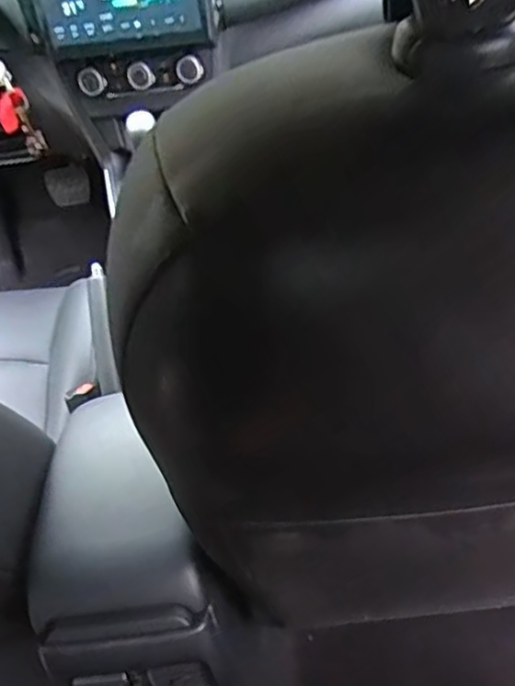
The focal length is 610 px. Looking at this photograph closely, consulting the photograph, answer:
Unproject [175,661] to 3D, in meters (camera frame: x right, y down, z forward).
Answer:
(-0.081, 0.310, 0.549)

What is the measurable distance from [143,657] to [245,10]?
0.951 metres

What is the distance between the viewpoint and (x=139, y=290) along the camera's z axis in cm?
25.0

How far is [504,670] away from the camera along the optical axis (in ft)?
2.563

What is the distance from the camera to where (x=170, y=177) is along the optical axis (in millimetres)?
244

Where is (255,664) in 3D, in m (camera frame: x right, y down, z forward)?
(-0.005, 0.454, 0.786)

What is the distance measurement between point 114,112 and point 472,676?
3.448ft

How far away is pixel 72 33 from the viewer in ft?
3.532

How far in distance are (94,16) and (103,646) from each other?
2.946 feet

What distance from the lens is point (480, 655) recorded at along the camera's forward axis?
801 millimetres

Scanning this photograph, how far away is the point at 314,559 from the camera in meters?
0.450

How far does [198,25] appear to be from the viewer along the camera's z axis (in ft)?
3.457

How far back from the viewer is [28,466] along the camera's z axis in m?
0.645

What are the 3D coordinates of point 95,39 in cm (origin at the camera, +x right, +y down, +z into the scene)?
(-22.6, -41.7, 107.5)

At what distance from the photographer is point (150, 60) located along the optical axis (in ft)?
3.574

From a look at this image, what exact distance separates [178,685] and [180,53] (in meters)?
0.920
